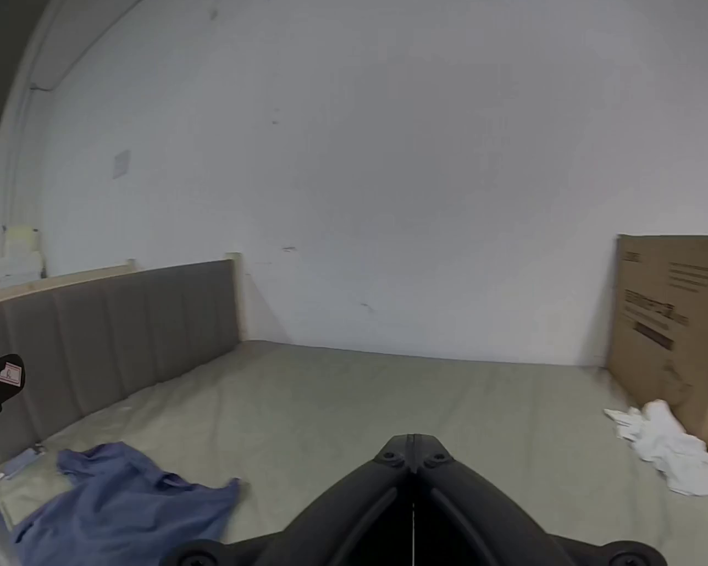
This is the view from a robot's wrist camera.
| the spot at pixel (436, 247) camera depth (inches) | 42.2 |
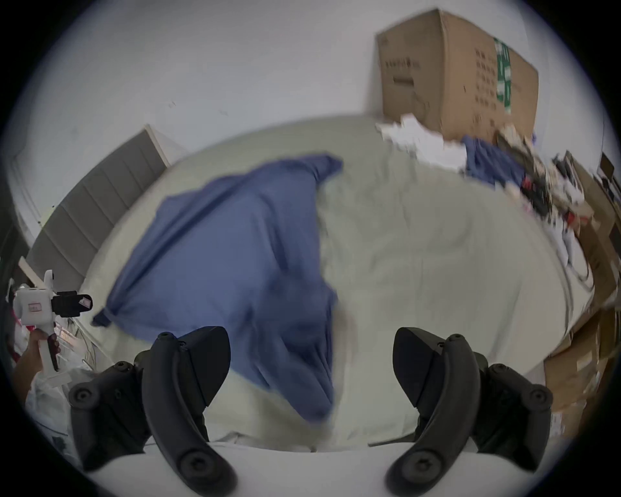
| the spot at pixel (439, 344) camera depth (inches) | 2.5 |
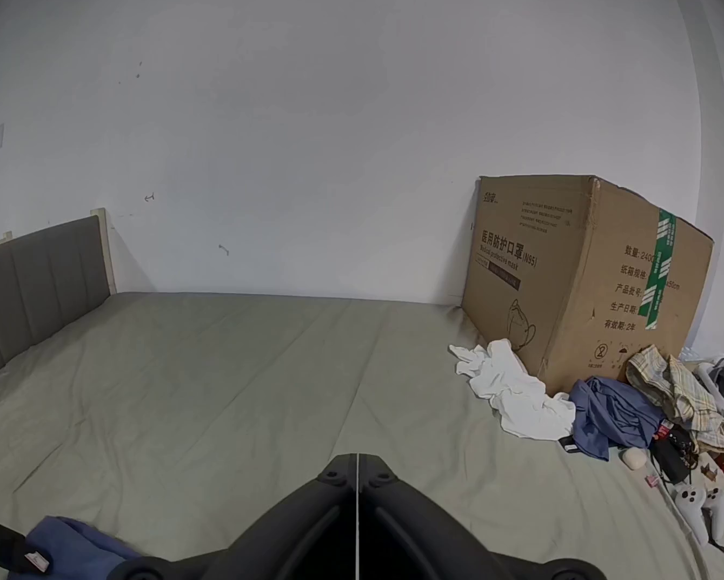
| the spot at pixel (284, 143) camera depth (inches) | 39.1 |
